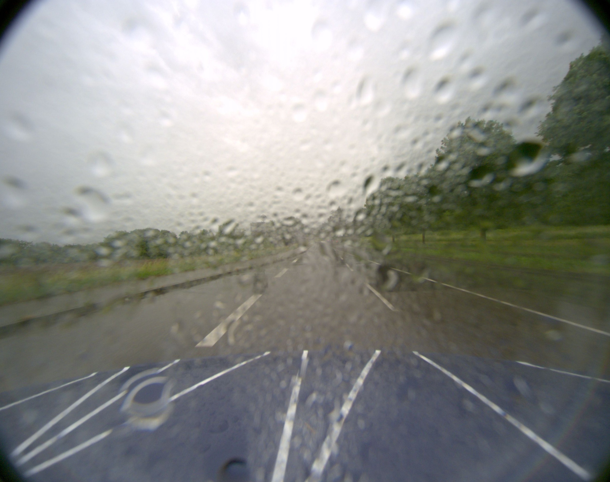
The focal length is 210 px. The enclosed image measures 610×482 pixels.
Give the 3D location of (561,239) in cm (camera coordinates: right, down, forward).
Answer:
(2624, -44, 2204)

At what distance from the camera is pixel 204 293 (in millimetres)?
7197

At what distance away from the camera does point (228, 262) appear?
14174 millimetres

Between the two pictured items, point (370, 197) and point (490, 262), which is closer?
point (490, 262)

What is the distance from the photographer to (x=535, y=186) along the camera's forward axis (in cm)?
1526

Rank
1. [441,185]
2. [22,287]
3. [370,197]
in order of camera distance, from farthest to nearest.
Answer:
[370,197] > [441,185] > [22,287]

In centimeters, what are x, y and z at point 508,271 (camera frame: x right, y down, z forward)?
(933, 127, 987)

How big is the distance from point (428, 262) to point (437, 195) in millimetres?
9875

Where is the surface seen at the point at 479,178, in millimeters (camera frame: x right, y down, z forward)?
(13775, -5166, 17071)

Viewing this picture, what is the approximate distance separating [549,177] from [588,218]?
175ft

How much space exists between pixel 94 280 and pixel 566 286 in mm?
18560

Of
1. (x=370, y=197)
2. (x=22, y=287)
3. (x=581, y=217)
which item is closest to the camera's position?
(x=22, y=287)

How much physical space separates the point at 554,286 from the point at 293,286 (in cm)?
1019

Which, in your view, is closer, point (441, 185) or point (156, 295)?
point (156, 295)

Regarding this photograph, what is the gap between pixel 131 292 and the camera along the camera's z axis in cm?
649

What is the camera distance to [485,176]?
16.9m

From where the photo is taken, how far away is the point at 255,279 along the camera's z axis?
9.56 m

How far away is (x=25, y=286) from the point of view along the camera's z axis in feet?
22.9

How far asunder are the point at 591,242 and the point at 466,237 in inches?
606

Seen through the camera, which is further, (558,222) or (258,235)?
(558,222)

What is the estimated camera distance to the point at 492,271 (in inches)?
428

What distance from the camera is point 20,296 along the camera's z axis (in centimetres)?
623

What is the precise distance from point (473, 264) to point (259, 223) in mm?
16114
